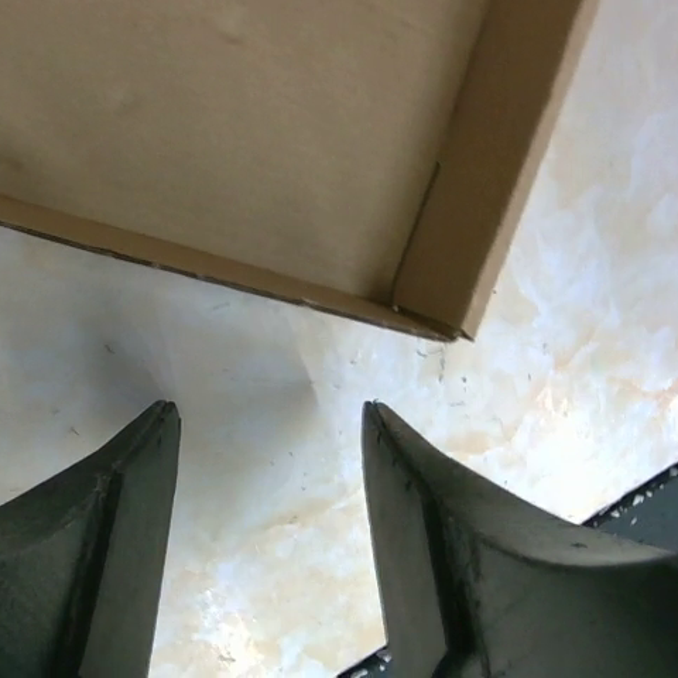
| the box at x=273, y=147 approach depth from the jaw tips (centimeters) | 4.7 |
